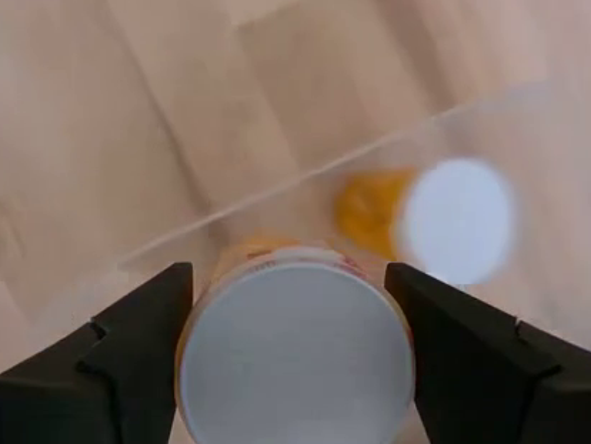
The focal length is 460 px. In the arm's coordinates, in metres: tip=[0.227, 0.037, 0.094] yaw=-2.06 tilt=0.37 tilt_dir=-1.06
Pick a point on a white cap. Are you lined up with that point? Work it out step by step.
White cap: at (297, 363)
Going straight down, the gripper lands at: (295, 279)
Gap right in the image ~ -0.008 m
Gap up in the image ~ -0.008 m
Image right, in the arm's axes = (cos(yaw), sin(yaw)) = (cos(-2.06), sin(-2.06)) = (-0.470, -0.883)
Image up, in the arm's axes = (-sin(yaw), cos(yaw)) = (0.883, -0.470)
Move = gap right * image right + gap up * image up = -0.008 * (-0.470, -0.883) + (-0.008) * (0.883, -0.470) = (-0.003, 0.011) m
New position = tip + move = (0.227, 0.037) + (-0.003, 0.011) = (0.224, 0.048) m
Length of the move = sqrt((-0.003)**2 + 0.011**2) = 0.011 m
Lined up (within 0.02 m)? 0.011 < 0.02, so yes
